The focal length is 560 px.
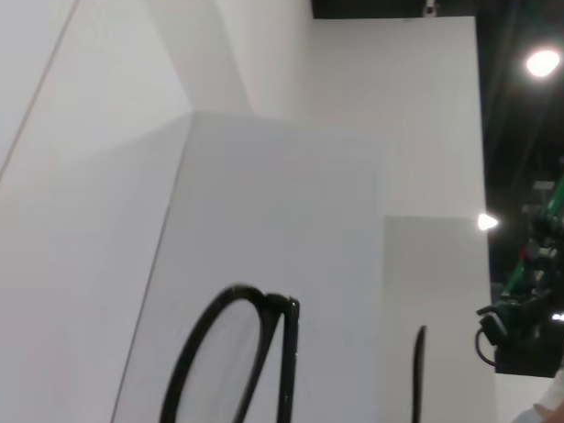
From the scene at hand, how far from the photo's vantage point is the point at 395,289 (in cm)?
204.7

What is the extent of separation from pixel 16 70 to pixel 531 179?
4.811 metres

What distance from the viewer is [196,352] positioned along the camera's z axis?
88.3cm

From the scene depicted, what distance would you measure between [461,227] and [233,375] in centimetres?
150.2

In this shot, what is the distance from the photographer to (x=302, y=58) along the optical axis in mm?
2470

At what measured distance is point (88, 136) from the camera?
75.2 centimetres

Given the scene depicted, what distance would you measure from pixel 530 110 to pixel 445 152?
2243 millimetres

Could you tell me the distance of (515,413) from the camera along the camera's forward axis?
2.757 metres

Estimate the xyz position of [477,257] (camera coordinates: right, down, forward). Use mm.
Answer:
(719, 169, 2074)

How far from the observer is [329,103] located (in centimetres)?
247.9

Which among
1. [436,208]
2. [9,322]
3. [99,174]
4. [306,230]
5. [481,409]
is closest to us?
[9,322]

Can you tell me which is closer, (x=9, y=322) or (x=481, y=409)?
(x=9, y=322)

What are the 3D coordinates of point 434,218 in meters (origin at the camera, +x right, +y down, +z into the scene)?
(0.587, 0.028, 2.167)

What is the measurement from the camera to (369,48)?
2.625 m

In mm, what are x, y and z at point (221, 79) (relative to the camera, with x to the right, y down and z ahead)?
(-146, -320, 1358)

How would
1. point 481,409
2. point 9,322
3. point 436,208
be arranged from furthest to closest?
point 436,208 > point 481,409 > point 9,322

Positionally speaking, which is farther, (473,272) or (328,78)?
(328,78)

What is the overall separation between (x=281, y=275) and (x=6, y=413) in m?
0.457

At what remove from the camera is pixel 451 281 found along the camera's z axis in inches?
80.23

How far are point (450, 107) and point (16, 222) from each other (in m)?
2.124

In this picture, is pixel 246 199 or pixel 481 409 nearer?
pixel 246 199

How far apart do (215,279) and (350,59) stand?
6.223 feet

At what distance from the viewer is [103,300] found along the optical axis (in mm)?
807
